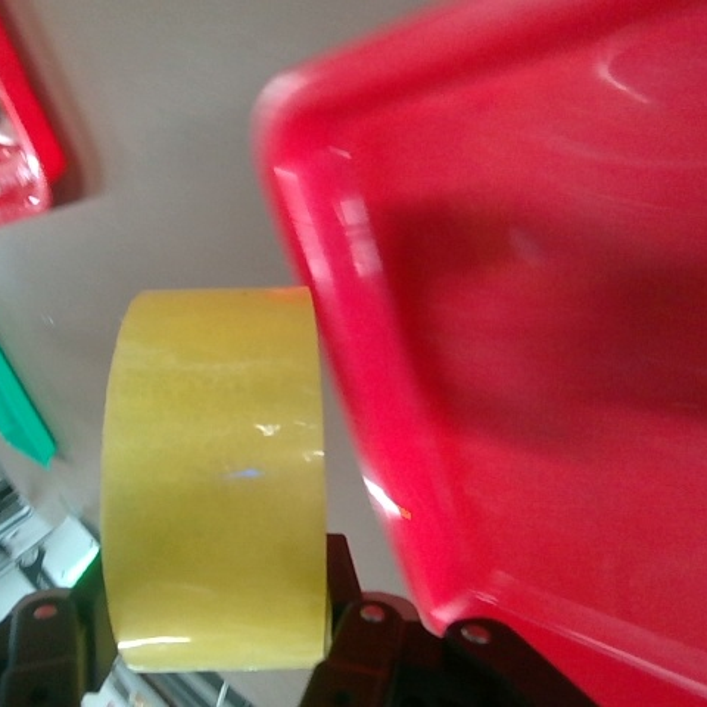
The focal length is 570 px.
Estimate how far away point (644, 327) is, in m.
0.197
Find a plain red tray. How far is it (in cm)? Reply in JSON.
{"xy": [503, 177], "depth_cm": 20.4}
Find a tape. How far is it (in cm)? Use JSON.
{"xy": [214, 541], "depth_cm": 12.2}
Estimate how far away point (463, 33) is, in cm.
16.9
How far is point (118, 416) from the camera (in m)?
0.127
